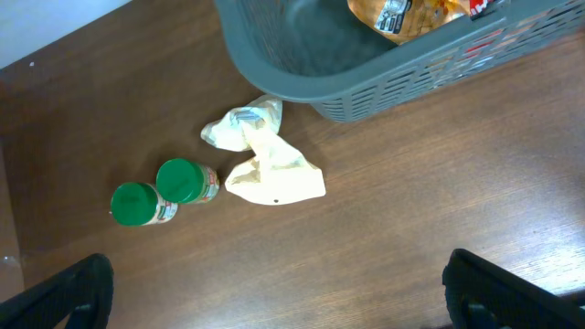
Q: Determine whether the green-lidded jar at 187,183 is wider than 10 cm. Return a boolean.
A: False
Q: How much length does the green-lidded jar at 187,183 have? Answer in centimetres.
A: 9.6 cm.
Q: Looking at this photo, what's the depth of the green-lidded jar at 187,183? Answer in centimetres.
A: 43.0 cm.
